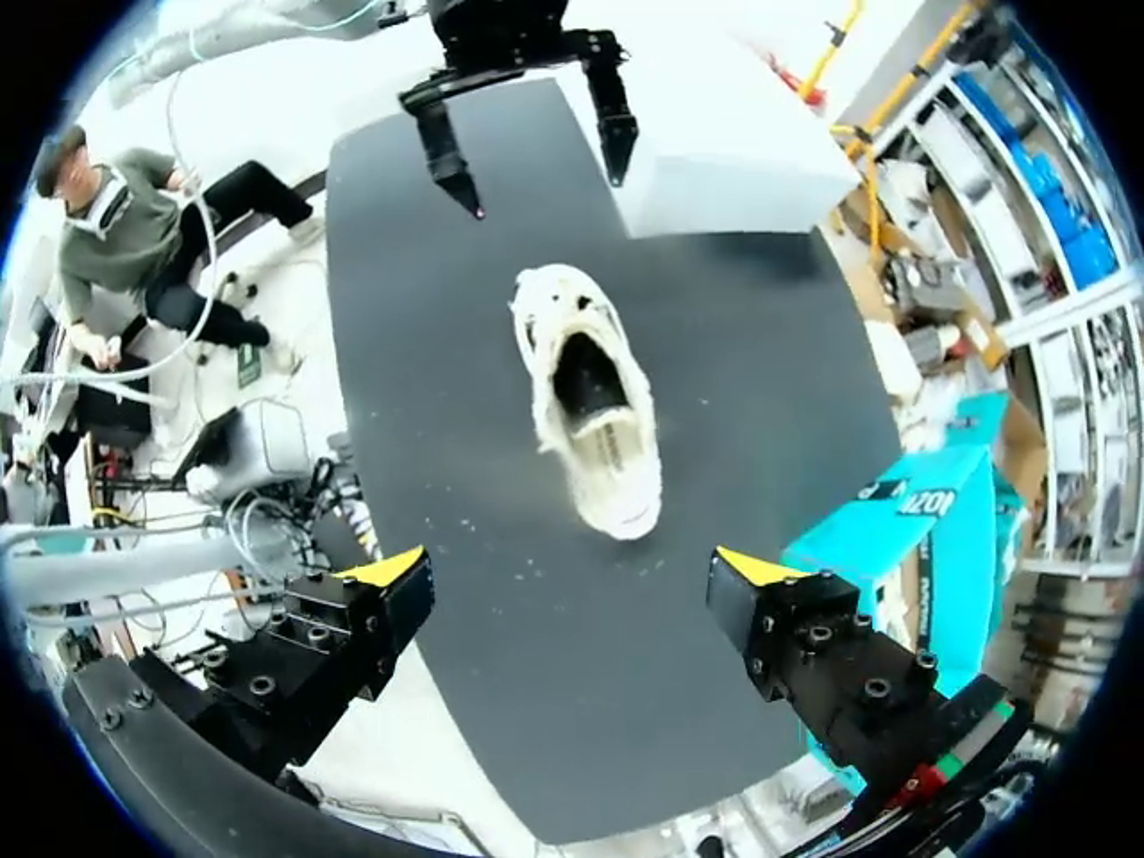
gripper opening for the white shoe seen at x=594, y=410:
8.7 cm
